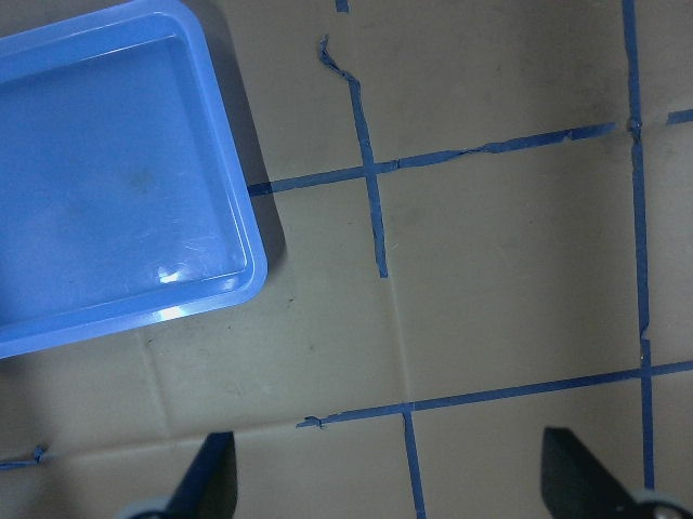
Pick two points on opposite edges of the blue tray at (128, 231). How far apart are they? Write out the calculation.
Physical span ≈ 26.5 cm
Edge pixels: (66, 20), (137, 326)
Apparent span = √((137 − 66)² + (326 − 20)²) = 314 px
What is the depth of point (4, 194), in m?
0.468
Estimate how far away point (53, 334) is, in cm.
47.2
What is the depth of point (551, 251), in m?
0.468
